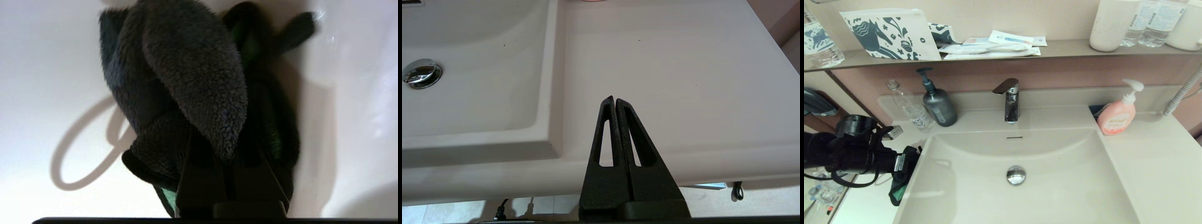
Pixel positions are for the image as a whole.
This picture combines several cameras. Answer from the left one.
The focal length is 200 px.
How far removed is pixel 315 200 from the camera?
24.1 cm

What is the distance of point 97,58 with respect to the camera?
0.132 metres

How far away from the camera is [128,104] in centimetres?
12.3

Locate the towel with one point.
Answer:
(193, 78)
